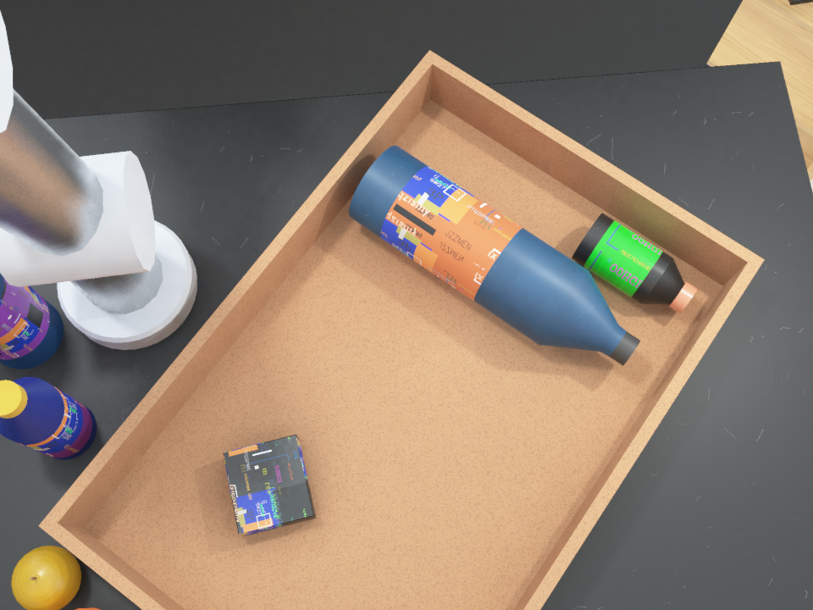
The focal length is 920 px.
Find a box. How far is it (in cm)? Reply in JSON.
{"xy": [268, 485], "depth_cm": 87.5}
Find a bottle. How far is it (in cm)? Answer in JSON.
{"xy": [633, 265], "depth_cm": 91.7}
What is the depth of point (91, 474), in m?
0.833
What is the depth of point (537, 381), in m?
0.936
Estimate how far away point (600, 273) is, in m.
0.939
